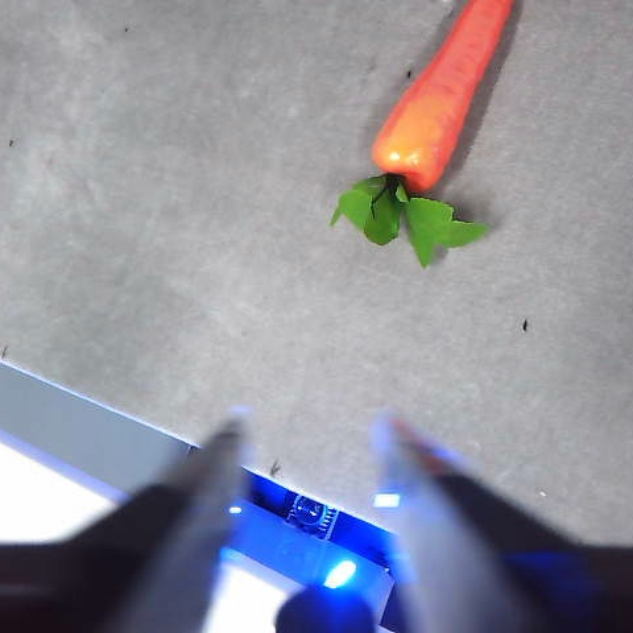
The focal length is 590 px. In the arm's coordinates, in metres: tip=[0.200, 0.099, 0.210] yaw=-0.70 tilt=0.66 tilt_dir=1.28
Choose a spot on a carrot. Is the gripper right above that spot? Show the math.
Carrot: at (414, 145)
Spot straight below the gripper: (421, 444)
Error right in the picture ≈ 0.007 m
Error up in the picture ≈ 0.152 m
Picture right, in the arm's axes = (cos(yaw), sin(yaw)) = (cos(-0.70), sin(-0.70)) = (0.765, -0.644)
Picture up, in the arm's axes = (-sin(yaw), cos(yaw)) = (0.644, 0.765)
Move = error right × picture right + error up × picture up = 0.007 × (0.765, -0.644) + 0.152 × (0.644, 0.765) = (0.103, 0.112) m
Target = tip + move = (0.200, 0.099) + (0.103, 0.112) = (0.303, 0.211) m
Length of the move = √(0.103² + 0.112²) = 0.152 m
Lined up (within 0.02 m)? 0.152 ≥ 0.02, so no
